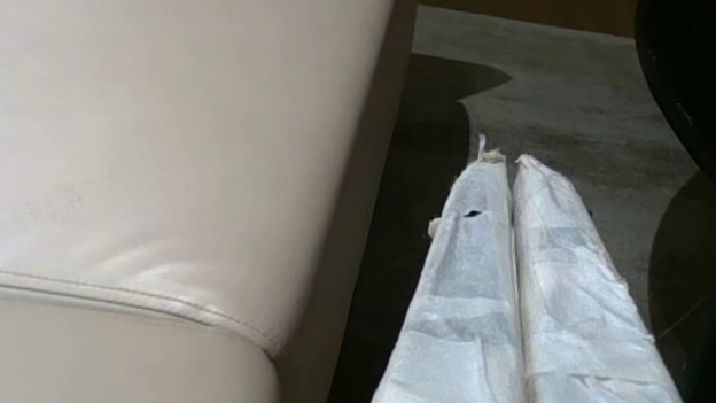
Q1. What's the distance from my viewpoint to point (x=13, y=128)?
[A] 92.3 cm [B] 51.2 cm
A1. [B]

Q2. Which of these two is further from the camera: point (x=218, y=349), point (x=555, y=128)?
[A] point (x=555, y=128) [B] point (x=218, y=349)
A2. [A]

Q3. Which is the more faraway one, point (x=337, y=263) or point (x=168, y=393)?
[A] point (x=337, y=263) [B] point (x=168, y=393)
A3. [A]

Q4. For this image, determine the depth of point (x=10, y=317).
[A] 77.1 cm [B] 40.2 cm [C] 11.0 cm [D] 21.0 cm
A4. [B]

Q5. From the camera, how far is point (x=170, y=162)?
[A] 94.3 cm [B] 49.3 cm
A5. [B]

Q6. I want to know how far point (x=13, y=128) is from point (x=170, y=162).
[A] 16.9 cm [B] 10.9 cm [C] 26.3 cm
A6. [B]

